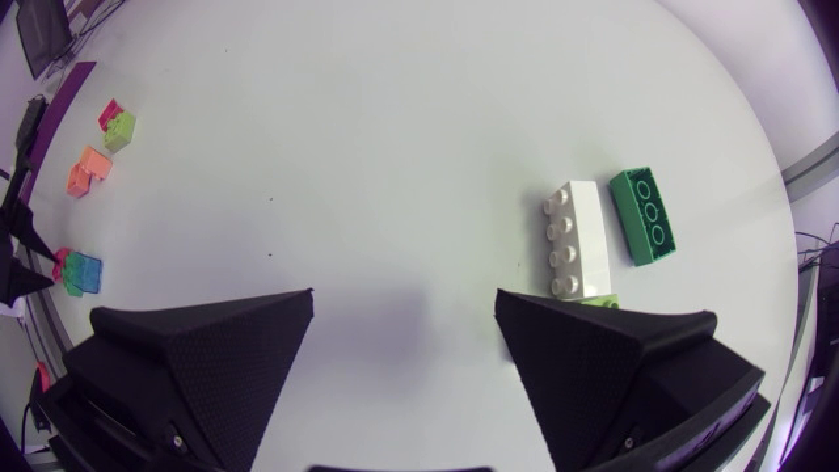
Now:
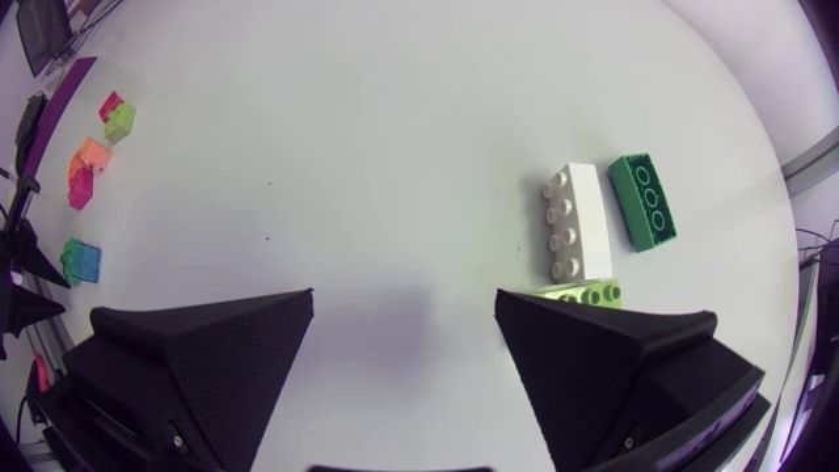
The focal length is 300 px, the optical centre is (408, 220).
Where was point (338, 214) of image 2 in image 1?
[339, 228]
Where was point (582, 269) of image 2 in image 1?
[581, 287]
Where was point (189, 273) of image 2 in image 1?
[190, 284]
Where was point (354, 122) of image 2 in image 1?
[356, 135]
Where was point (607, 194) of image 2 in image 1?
[608, 210]
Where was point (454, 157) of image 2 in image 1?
[455, 172]
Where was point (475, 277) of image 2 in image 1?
[475, 286]
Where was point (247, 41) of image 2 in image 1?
[248, 48]
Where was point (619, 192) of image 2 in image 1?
[620, 207]
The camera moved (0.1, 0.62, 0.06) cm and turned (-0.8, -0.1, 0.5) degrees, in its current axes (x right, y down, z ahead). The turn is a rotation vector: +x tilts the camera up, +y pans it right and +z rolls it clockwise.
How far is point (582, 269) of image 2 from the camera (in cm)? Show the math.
Match in image 1: (581, 287)
Lens distortion: too large to triangulate
Estimated depth ≈ 12.9 cm
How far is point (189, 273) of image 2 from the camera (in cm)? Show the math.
Match in image 1: (190, 284)
Lens distortion: too large to triangulate
Estimated depth ≈ 15.5 cm
